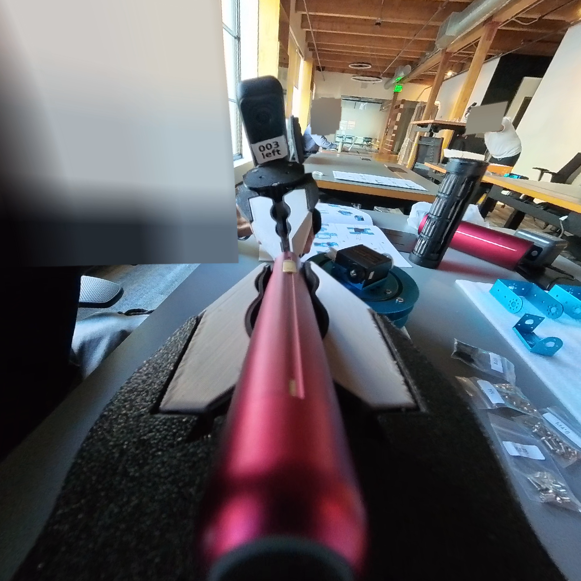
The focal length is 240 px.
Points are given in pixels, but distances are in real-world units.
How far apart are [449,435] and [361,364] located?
0.026 metres

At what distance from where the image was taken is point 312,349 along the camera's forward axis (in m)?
0.067

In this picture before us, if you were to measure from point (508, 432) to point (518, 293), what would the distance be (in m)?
0.283

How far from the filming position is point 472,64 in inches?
191.64

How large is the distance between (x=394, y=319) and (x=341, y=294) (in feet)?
0.466

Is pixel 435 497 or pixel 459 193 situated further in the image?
pixel 459 193

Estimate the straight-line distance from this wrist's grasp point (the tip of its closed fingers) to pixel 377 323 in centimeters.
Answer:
7.6

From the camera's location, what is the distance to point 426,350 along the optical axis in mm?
279

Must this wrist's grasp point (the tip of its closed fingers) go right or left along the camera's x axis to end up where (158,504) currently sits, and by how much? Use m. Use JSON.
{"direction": "left", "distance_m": 0.023}

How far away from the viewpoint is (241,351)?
0.078 metres

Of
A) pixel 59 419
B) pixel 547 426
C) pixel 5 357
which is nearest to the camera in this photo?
pixel 59 419

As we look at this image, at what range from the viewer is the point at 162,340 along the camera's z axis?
0.259 metres

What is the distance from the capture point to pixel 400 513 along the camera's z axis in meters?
0.042

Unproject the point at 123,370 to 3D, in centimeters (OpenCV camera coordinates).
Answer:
(-15.4, 7.3, 22.4)

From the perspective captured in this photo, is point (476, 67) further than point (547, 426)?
Yes

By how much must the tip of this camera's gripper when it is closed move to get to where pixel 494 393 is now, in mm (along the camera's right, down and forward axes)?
(192, 112, 77)

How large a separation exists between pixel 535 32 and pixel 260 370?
27.604 ft

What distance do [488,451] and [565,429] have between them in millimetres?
268

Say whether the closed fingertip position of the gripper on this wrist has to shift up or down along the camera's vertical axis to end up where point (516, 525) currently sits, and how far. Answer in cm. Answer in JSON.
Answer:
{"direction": "down", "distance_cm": 5.8}

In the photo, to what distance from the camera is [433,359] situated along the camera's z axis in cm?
26.9

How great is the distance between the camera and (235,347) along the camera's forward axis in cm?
7.9

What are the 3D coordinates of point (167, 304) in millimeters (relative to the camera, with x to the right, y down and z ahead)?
(-155, 18, 308)

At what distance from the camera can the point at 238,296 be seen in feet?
0.342

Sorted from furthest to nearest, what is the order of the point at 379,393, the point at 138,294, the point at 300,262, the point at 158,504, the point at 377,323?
the point at 138,294 → the point at 300,262 → the point at 377,323 → the point at 379,393 → the point at 158,504

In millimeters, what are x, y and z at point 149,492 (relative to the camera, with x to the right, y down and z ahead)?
(-26, 37, 45)

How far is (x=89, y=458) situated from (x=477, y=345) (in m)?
0.364

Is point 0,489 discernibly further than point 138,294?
No
